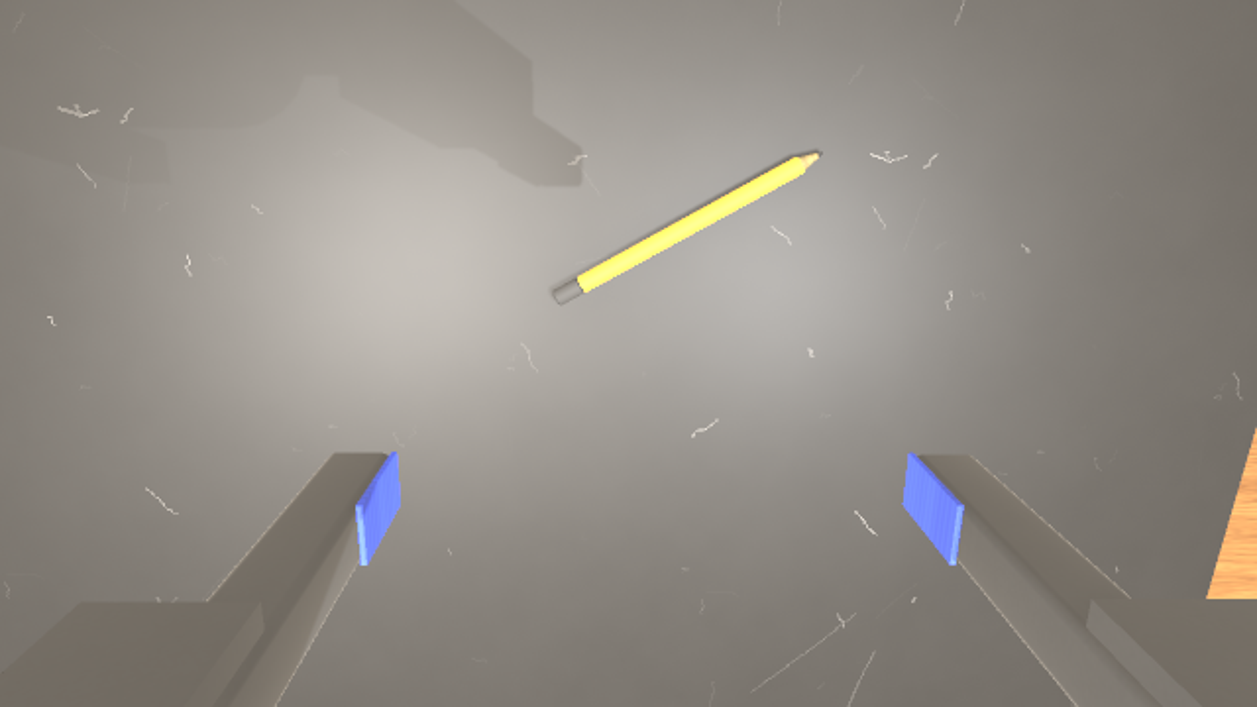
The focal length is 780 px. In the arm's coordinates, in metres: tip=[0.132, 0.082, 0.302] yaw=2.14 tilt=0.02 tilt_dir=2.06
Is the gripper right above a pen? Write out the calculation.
Pen: pixel (684, 228)
Going straight down, the gripper lands at: (620, 280)
Error right in the picture ≈ 0.028 m
Error up in the picture ≈ 0.025 m
Picture right, in the arm's axes = (cos(yaw), sin(yaw)) = (cos(2.14), sin(2.14)) = (-0.539, 0.842)
Picture up, in the arm's axes = (-sin(yaw), cos(yaw)) = (-0.842, -0.539)
Move = error right · picture right + error up · picture up = 0.028 · (-0.539, 0.842) + 0.025 · (-0.842, -0.539) = (-0.036, 0.010) m
Goal = tip + move = (0.132, 0.082) + (-0.036, 0.010) = (0.096, 0.092) m
Distance to move = √((-0.036)² + 0.010²) = 0.037 m
Lined up (within 0.02 m)? 0.037 ≥ 0.02, so no
